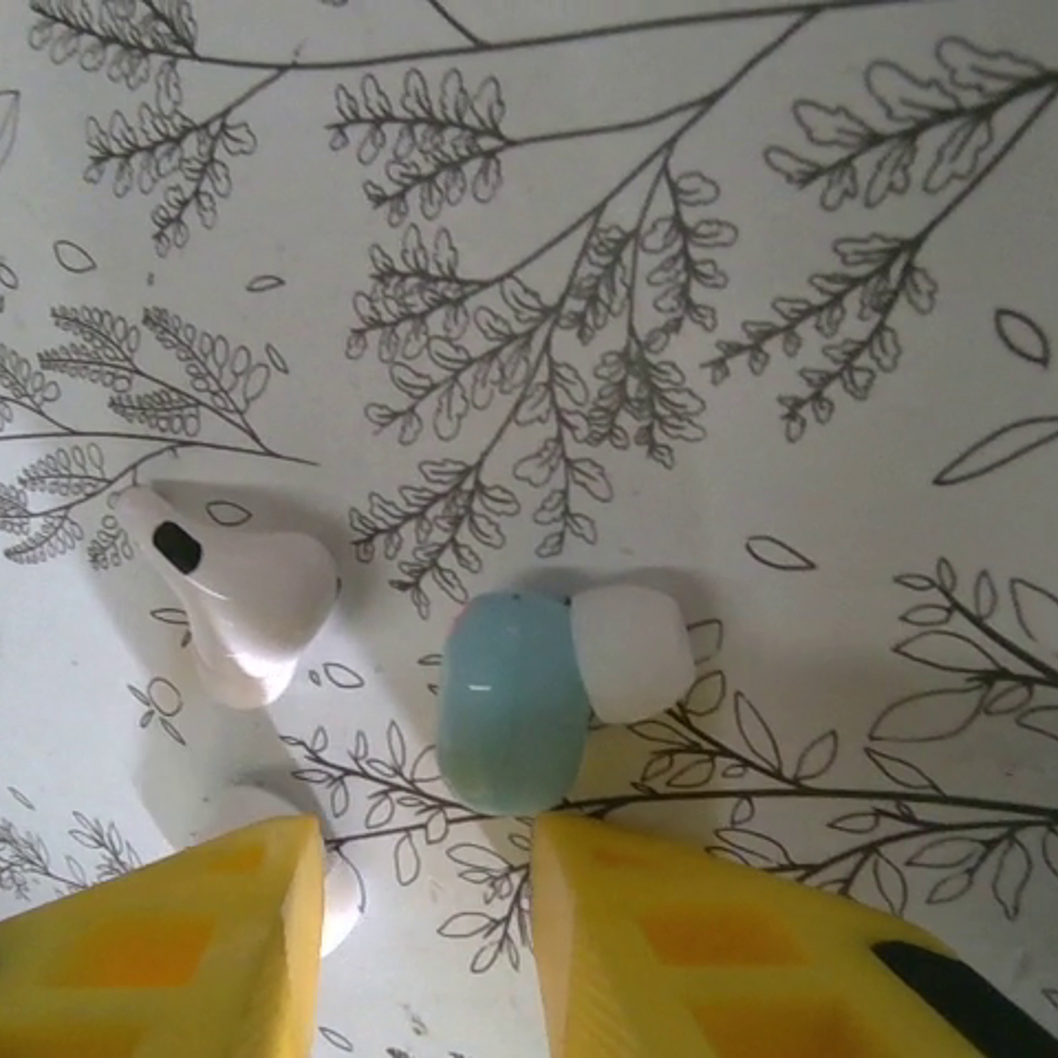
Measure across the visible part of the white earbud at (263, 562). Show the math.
Real size ~ 1.6 cm
Opposite edges: (182, 605), (311, 538)
Apparent size = sqrt((311 - 182)**2 + (605 - 538)**2) = 145 px
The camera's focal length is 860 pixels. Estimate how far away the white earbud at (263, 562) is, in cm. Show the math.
Distance = focal length * real size / apparent size = 860 * 1.6 / 145 = 9.5 cm
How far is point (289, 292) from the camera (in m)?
0.091
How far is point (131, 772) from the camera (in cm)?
12.5
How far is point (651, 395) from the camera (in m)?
0.076
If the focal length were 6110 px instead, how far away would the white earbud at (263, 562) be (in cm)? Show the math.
Distance = focal length * real size / apparent size = 6110 * 1.6 / 145 = 67.4 cm
